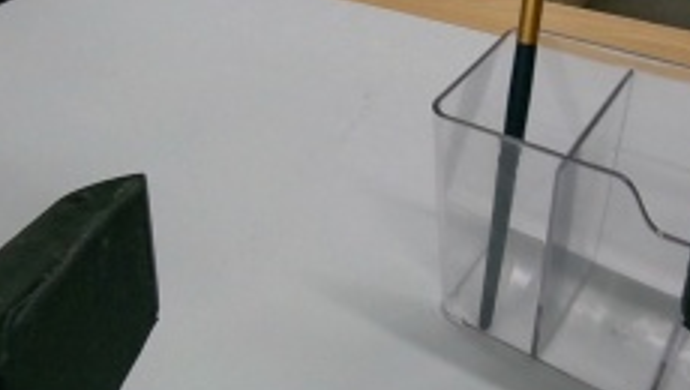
What is the true 3D distance from pixel (19, 76) to the thin brush @ (517, 106)? (in inches)

14

From the camera, how far is pixel (355, 85)? (in inches)

15

Quick one: depth of the thin brush @ (517, 106)? (in inches)

9

Tell me: pixel (352, 175) or pixel (616, 145), which is nearer the camera?

pixel (616, 145)

How far from the camera would you say pixel (235, 22) is? (in inches)

19

